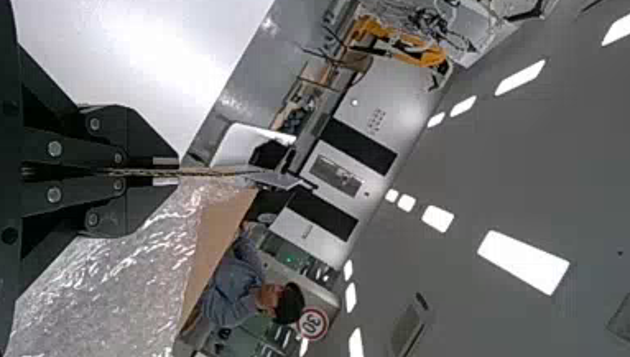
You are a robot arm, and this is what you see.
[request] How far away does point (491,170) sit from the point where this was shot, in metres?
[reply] 4.51 meters.
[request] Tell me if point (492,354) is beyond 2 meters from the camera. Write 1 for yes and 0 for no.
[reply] 1
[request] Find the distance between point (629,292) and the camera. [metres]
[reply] I'd say 1.88 meters.
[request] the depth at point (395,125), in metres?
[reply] I'd say 10.63 meters.
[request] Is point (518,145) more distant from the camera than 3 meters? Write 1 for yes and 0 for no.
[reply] 1
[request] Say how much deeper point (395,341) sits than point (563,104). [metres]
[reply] Depth difference is 0.72 meters.
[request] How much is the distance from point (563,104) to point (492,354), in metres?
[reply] ~2.64 meters
